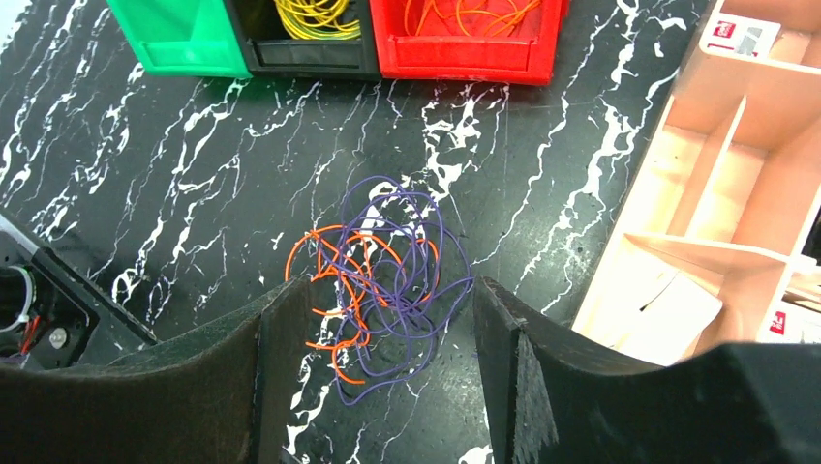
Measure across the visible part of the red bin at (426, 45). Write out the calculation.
Actual size ≈ 11.9 cm
Opposite edges: (376, 42), (556, 42)
Apparent size = 556 - 376 = 180 px
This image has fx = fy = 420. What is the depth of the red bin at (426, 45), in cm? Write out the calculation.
Distance = focal length * actual size / apparent size = 420 * 11.9 / 180 = 27.8 cm
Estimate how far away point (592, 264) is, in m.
0.270
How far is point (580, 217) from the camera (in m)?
0.277
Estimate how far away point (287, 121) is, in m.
0.365
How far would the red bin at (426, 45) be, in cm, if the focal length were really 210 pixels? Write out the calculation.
Distance = focal length * actual size / apparent size = 210 * 11.9 / 180 = 13.9 cm
